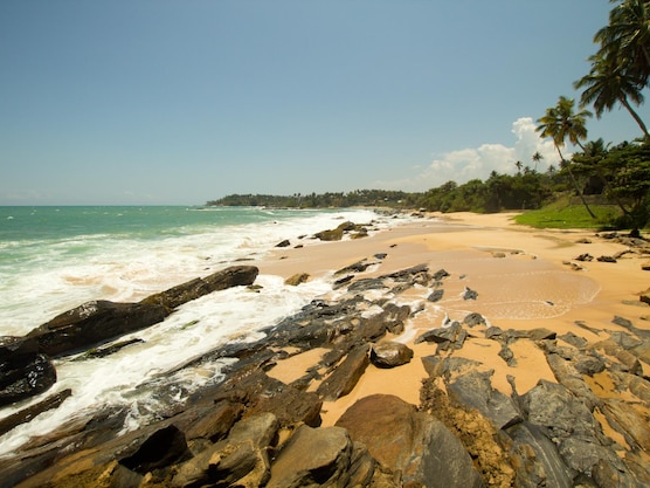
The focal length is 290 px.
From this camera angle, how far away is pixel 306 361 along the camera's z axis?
6.40 meters

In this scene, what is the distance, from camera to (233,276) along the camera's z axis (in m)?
12.7

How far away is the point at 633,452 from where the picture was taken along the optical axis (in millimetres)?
3341

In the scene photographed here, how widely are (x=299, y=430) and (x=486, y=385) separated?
2912mm

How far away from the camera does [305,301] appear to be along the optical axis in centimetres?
1050

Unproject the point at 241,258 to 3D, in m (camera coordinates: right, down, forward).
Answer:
(-5.98, 1.00, 20.27)

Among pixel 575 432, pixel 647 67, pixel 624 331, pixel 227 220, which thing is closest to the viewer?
pixel 575 432

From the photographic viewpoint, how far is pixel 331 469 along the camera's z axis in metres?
2.84

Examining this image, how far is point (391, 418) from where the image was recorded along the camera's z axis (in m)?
3.83

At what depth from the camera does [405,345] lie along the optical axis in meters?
5.92

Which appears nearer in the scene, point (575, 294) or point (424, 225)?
point (575, 294)

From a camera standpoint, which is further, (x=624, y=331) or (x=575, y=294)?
(x=575, y=294)

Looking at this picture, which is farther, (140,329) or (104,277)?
(104,277)

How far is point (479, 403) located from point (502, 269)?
9.66 meters

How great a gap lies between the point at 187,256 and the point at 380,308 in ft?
52.9

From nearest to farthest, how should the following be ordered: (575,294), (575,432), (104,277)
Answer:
(575,432), (575,294), (104,277)

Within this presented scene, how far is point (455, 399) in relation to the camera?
423cm

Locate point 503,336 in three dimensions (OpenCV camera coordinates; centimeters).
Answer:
(382, 199, 622)

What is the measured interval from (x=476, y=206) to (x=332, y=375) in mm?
70511

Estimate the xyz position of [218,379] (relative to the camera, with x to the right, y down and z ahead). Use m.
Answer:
(-2.24, 2.83, 5.93)

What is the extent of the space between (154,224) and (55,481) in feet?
166

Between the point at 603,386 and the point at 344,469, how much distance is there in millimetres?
4236

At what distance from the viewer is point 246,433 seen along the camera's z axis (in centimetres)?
344
